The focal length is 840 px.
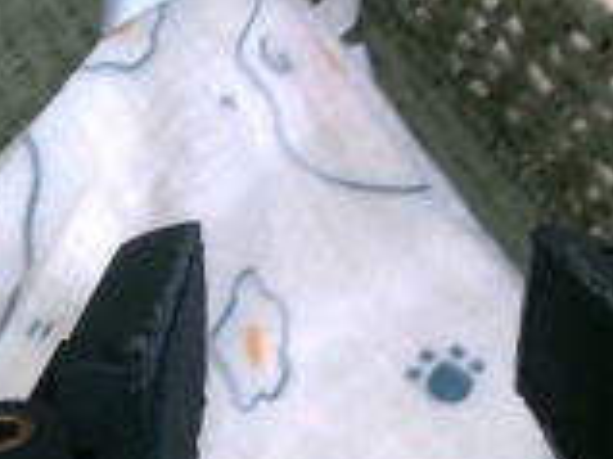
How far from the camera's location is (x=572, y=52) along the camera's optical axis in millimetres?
188

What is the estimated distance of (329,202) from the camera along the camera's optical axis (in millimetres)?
209

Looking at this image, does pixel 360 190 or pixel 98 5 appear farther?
pixel 98 5

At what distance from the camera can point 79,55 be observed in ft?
0.744

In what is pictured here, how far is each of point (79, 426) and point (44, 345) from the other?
12.9 centimetres

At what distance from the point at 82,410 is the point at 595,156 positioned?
0.541 ft

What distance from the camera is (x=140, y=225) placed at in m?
0.199

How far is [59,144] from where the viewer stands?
194 millimetres

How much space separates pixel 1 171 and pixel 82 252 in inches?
1.02

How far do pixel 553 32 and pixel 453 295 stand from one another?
0.067 metres

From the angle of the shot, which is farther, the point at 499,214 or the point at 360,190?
the point at 499,214

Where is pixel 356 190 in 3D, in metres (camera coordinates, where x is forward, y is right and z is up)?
(0.211, 0.013, 0.010)

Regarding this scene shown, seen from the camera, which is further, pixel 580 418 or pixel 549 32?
pixel 549 32

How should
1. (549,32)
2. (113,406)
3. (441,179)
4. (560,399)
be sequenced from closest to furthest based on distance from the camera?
(113,406), (560,399), (549,32), (441,179)

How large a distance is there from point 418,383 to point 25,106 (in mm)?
125

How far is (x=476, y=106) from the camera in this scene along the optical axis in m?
0.237

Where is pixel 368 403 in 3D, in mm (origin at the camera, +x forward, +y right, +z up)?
(199, 15, -41)

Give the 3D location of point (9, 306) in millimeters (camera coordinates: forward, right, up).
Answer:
(190, -68, -18)

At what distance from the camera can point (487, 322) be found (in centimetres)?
20.9

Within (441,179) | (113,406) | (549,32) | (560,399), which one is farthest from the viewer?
(441,179)

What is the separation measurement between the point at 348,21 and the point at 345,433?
0.374 ft

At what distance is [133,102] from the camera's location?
205mm

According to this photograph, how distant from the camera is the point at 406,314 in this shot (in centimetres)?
20.6
